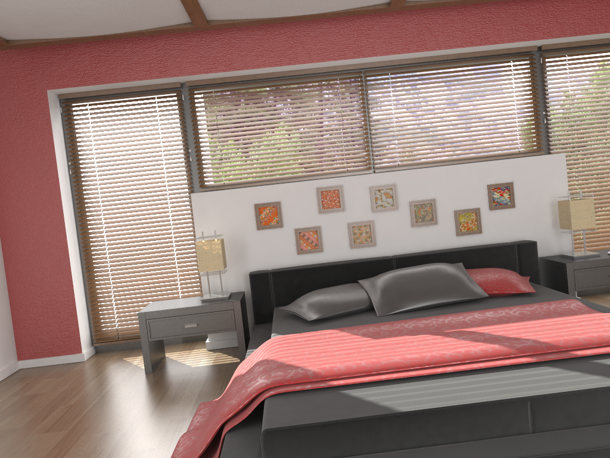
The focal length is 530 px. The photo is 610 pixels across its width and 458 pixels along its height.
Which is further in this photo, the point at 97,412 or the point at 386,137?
the point at 386,137

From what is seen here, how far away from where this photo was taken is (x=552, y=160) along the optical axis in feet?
13.4

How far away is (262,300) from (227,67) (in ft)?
5.87

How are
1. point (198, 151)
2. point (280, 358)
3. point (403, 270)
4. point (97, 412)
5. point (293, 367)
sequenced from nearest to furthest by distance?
point (293, 367)
point (280, 358)
point (97, 412)
point (403, 270)
point (198, 151)

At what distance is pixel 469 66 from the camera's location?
4.30m

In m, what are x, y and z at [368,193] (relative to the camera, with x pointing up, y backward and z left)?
(0.27, -4.05, -0.49)

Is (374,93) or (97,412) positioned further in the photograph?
(374,93)

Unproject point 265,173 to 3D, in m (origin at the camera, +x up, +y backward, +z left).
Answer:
(0.45, -4.30, 0.32)

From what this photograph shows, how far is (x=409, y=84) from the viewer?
169 inches

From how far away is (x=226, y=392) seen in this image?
2.42m

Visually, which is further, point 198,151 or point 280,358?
point 198,151

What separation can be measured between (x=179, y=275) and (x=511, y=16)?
3.33 metres

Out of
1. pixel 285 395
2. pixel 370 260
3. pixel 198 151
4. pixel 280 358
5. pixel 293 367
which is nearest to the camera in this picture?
pixel 285 395

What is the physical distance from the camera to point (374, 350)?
2358 mm

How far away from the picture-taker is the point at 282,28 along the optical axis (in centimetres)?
406

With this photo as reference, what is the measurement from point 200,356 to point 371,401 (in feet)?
7.30

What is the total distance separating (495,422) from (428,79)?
3.15 m

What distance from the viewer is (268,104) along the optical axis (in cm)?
425

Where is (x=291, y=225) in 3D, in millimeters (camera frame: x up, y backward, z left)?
(25, -4038, 102)

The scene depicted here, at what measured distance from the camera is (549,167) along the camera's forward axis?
4089 mm

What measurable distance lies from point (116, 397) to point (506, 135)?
3.51 meters

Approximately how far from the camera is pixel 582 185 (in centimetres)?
445

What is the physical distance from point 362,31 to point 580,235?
2454 mm
